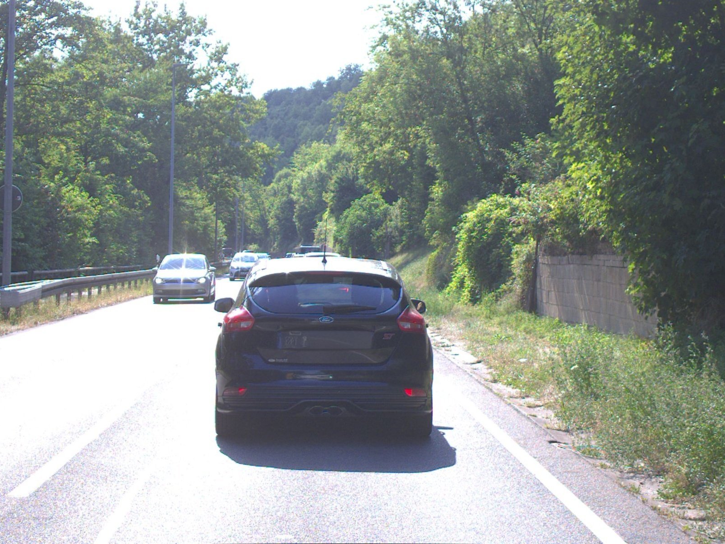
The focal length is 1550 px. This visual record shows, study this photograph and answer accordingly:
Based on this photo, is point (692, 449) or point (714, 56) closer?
point (692, 449)

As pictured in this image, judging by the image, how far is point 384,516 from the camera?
29.4 feet

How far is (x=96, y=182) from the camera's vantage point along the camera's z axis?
231 ft

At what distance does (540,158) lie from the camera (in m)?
48.2

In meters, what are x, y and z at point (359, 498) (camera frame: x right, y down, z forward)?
(-0.02, 1.39, 9.62)

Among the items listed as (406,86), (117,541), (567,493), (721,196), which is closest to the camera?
(117,541)

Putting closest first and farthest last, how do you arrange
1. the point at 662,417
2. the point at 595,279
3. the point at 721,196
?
the point at 662,417
the point at 721,196
the point at 595,279

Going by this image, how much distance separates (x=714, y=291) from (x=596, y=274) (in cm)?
948

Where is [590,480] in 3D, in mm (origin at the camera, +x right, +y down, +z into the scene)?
(1549, 1406, 10574)

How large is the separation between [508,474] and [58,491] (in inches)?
128

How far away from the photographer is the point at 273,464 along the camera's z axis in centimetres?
1109

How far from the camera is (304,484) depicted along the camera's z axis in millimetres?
10104

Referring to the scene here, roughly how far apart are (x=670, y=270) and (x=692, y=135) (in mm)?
1626

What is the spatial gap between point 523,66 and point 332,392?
4449 cm

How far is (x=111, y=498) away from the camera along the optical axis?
9411mm

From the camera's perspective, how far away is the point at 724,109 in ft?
58.6

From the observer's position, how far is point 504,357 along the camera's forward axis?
21.9 metres

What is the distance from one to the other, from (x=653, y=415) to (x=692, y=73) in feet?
23.9

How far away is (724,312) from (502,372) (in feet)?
10.5

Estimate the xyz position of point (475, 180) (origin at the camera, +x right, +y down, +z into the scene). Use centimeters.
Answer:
(396, -319, 5456)

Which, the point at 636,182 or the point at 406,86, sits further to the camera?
the point at 406,86

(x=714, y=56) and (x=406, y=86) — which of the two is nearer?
(x=714, y=56)

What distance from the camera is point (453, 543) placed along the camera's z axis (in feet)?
26.8
